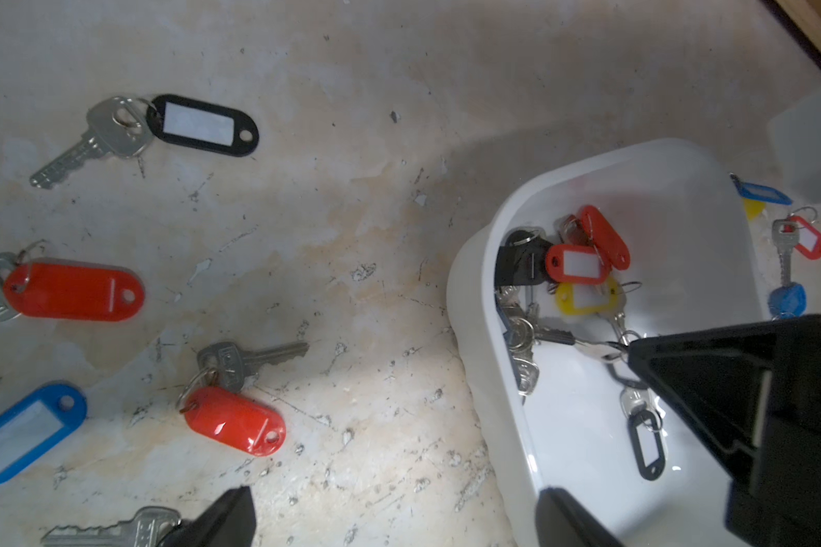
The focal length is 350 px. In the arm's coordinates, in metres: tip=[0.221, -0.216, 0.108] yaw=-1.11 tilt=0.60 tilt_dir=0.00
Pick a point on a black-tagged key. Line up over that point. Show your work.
Black-tagged key: at (188, 122)
Going straight down, the gripper lands at: (355, 419)
Error right in the image ≈ -0.082 m
Error up in the image ≈ 0.139 m
Image right, in the arm's axes = (cos(yaw), sin(yaw)) = (cos(-1.11), sin(-1.11)) = (0.445, -0.896)
Image up, in the arm's axes = (-sin(yaw), cos(yaw)) = (0.896, 0.445)
Move = error right × image right + error up × image up = -0.082 × (0.445, -0.896) + 0.139 × (0.896, 0.445) = (0.088, 0.135) m
New position = tip + move = (0.221, -0.216) + (0.088, 0.135) = (0.309, -0.081) m
Distance to move = √(0.088² + 0.135²) = 0.161 m
Already lined up (within 0.02 m)? 0.161 ≥ 0.02, so no
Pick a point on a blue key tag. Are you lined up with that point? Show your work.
Blue key tag: at (11, 442)
Going straight down, the gripper lands at: (355, 419)
Error right in the image ≈ -0.144 m
Error up in the image ≈ 0.001 m
Image right, in the arm's axes = (cos(yaw), sin(yaw)) = (cos(-1.11), sin(-1.11)) = (0.445, -0.896)
Image up, in the arm's axes = (-sin(yaw), cos(yaw)) = (0.896, 0.445)
Move = error right × image right + error up × image up = -0.144 × (0.445, -0.896) + 0.001 × (0.896, 0.445) = (-0.063, 0.129) m
New position = tip + move = (0.221, -0.216) + (-0.063, 0.129) = (0.158, -0.087) m
Distance to move = √((-0.063)² + 0.129²) = 0.144 m
Lined up (within 0.02 m)? 0.144 ≥ 0.02, so no
